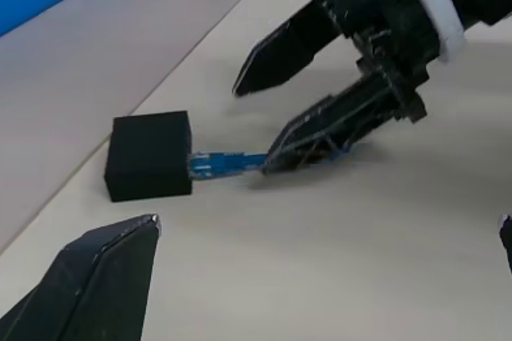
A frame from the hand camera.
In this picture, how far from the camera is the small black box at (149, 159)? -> It's about 0.264m away.
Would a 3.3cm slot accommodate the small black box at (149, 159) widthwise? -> No
